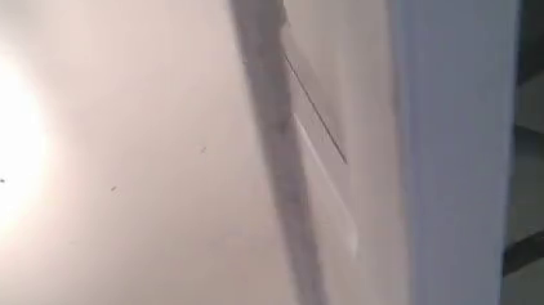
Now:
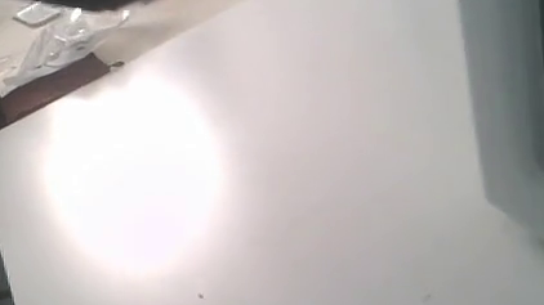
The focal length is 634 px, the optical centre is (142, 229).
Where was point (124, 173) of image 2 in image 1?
out of view
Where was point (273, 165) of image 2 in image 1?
[73, 70]
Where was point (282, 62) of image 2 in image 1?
out of view
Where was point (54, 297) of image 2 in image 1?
out of view
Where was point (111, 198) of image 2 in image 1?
out of view
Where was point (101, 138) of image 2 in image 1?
out of view
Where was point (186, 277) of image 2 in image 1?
out of view
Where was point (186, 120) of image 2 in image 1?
out of view
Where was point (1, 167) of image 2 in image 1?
out of view
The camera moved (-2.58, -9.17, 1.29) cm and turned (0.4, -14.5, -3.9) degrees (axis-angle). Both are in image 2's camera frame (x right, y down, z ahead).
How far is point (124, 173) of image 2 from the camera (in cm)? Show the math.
Match in image 1: out of view, so can't triangulate
Depth by eye ~ 72.2 cm
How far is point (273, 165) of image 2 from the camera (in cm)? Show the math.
Match in image 1: (73, 70)
Lens distortion: small
Corrected for the turn = (73, 70) rotated by (-0.4, 14.5, 3.9) degrees = (245, 75)
Disparity in y = 75 - 165 = -90 px
Pixels from centre = 75 - 229 = -154 px
Depth = (focal length * move down - pixels from centre * move ahead) / disparity = (634 * (-9.17) - (-154) * 1.29) / (-90) = (-5813.78 - (-198.66)) / (-90) = -5615.12 / (-90) = 62.4 cm
